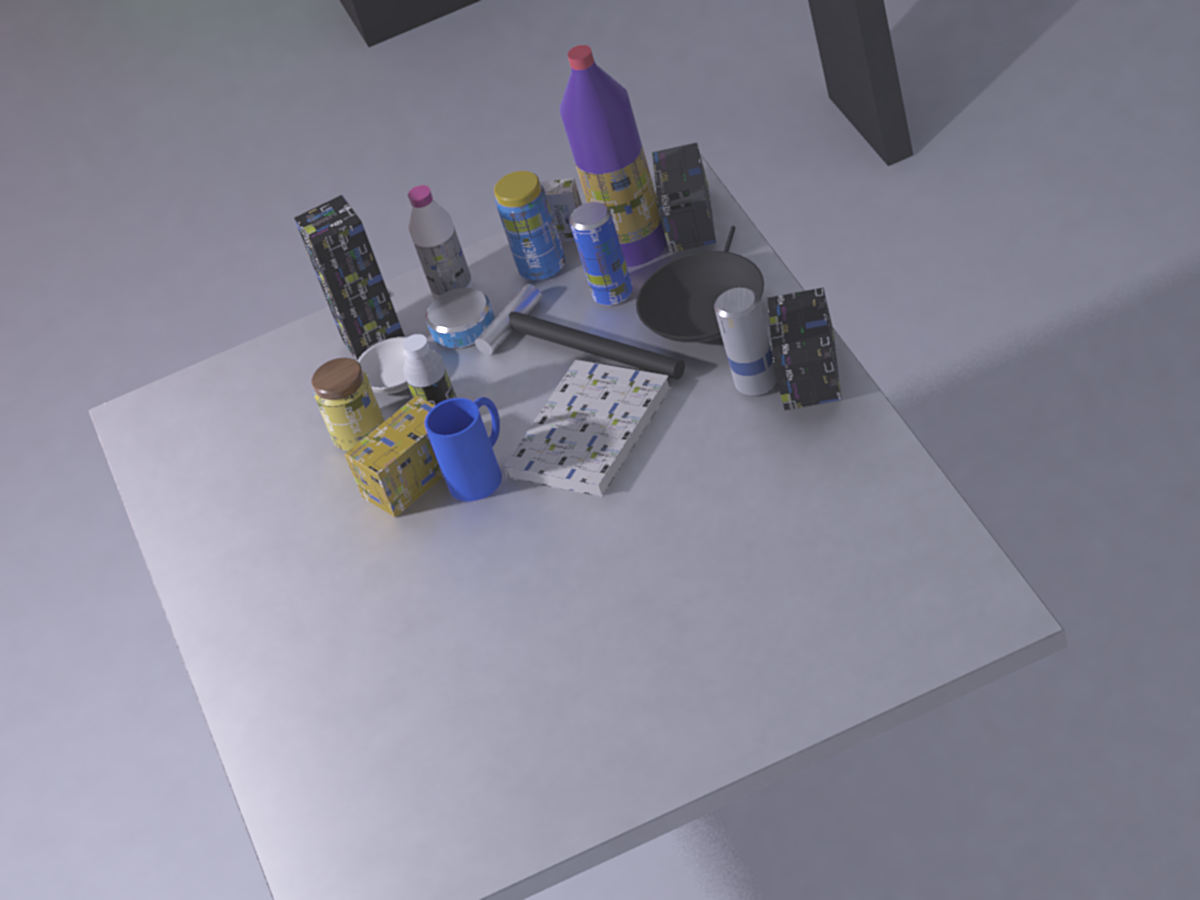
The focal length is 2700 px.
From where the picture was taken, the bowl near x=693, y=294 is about 11.2 ft away.
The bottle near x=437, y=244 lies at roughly 11.3 ft from the camera.
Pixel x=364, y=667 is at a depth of 10.1 ft.
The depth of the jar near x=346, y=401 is 10.8 ft.
